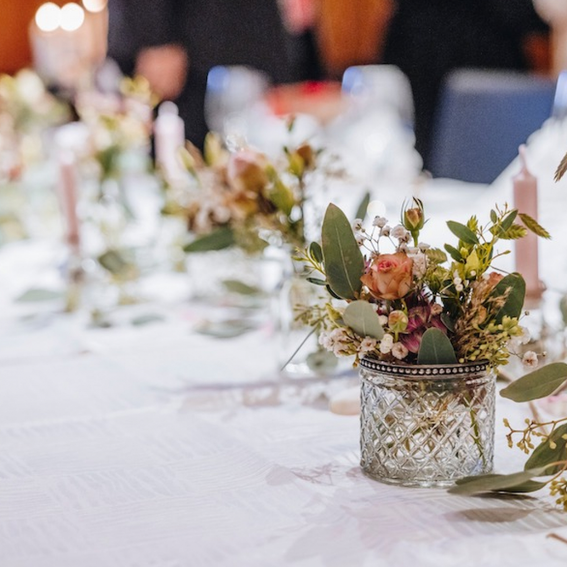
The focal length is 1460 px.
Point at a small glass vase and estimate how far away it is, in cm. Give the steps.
Location: (426, 422)
Edges: (361, 423), (494, 420)
Span in the image = sqrt((494 - 361)**2 + (423 - 420)**2) = 133 px
Actual span ~ 7.8 cm
Distance from the camera = focal length * actual span / span in the image = 1460 * 7.8 / 133 = 85.6 cm
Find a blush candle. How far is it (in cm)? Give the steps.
Location: (529, 239)
Edges: (523, 145), (533, 300)
Span in the image = sqrt((533 - 523)**2 + (300 - 145)**2) = 155 px
Actual span ~ 11.1 cm
Distance from the camera = focal length * actual span / span in the image = 1460 * 11.1 / 155 = 104.6 cm
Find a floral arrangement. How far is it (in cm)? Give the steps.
Location: (420, 289)
Edges: (311, 281), (522, 296)
Span in the image = sqrt((522 - 311)**2 + (296 - 281)**2) = 212 px
Actual span ~ 12.3 cm
Distance from the camera = focal length * actual span / span in the image = 1460 * 12.3 / 212 = 84.7 cm
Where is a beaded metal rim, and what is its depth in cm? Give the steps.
Location: (423, 369)
Edges: (360, 364), (486, 370)
Span in the image = sqrt((486 - 360)**2 + (370 - 364)**2) = 126 px
Actual span ~ 7.3 cm
Distance from the camera = focal length * actual span / span in the image = 1460 * 7.3 / 126 = 84.6 cm
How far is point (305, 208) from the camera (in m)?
1.15
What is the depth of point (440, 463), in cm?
86.2
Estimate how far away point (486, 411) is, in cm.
86.4
